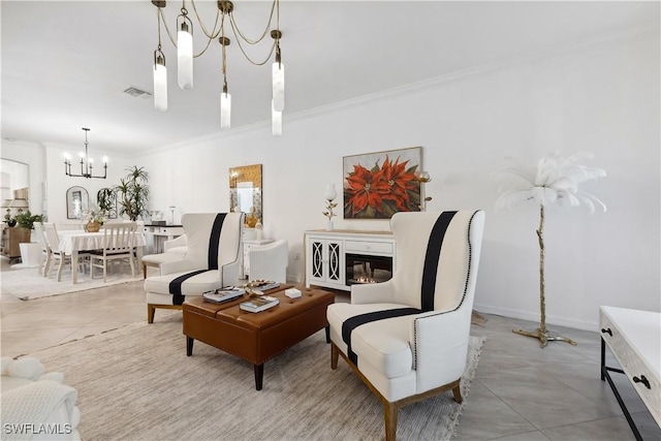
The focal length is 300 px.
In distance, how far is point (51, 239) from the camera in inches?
188

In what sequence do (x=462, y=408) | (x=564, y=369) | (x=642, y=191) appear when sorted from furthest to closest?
(x=642, y=191) > (x=564, y=369) > (x=462, y=408)

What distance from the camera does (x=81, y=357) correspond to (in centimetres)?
217

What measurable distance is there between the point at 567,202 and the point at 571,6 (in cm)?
146

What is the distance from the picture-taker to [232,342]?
6.21 feet

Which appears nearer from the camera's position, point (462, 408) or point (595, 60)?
point (462, 408)

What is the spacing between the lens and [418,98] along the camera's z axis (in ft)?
11.5

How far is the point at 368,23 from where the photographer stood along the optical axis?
2369 mm

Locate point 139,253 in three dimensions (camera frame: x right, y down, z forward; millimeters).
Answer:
(-3350, 581, 5203)

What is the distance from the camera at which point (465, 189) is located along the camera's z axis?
324cm

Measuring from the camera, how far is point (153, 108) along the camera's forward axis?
4305 millimetres

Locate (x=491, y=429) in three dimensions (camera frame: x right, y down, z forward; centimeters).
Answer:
(80, 104, 147)

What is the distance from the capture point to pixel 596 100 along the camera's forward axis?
2.63 m

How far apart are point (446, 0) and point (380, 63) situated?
95cm

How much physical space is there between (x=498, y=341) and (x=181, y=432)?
236 cm

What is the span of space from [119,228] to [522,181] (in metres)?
5.55

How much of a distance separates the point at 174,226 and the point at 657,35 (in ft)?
23.0

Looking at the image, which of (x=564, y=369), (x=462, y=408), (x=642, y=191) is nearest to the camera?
(x=462, y=408)

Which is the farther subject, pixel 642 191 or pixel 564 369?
pixel 642 191

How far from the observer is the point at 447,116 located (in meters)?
3.33

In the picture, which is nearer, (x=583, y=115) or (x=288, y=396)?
(x=288, y=396)

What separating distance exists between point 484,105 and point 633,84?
3.68 ft

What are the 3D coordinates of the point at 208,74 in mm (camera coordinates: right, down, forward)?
(-1331, -1584, 3219)
